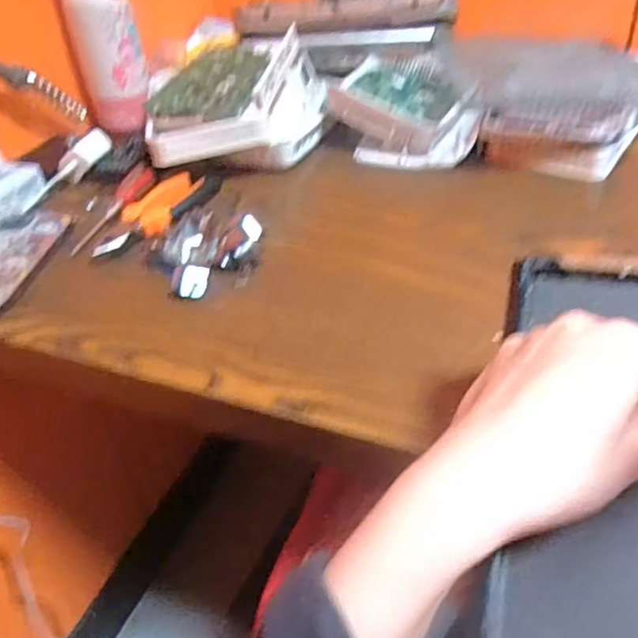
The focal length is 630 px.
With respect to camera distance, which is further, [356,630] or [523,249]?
[523,249]

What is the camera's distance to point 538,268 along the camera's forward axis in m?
0.295

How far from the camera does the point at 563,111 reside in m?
0.559

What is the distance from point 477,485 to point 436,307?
24.2 centimetres

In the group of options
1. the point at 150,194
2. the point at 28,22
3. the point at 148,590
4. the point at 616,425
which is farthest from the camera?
the point at 148,590

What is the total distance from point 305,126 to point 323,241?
17.1 cm

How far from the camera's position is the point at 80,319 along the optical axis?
0.475 m

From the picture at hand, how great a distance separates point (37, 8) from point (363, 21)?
13.77 inches

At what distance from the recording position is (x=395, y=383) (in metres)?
0.399

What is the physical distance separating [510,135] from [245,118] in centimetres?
24.9

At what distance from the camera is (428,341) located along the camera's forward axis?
42.5 cm

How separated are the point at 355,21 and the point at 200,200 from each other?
12.15 inches

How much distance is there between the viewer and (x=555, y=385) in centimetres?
21.6

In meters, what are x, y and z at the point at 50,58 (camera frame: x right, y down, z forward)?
(-0.289, -0.281, 0.677)

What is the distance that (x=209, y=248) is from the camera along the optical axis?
519 mm

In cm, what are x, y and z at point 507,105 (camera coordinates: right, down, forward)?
(17.3, -19.6, 57.8)

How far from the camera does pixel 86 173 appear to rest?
2.064 ft

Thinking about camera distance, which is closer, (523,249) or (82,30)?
(523,249)

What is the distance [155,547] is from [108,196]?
69.3 cm

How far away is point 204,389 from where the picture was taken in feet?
1.318

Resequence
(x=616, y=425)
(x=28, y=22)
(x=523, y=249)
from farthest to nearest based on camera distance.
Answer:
(x=28, y=22), (x=523, y=249), (x=616, y=425)

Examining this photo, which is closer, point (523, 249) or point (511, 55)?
point (523, 249)

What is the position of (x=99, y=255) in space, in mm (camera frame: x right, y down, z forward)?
(-181, -52, 519)
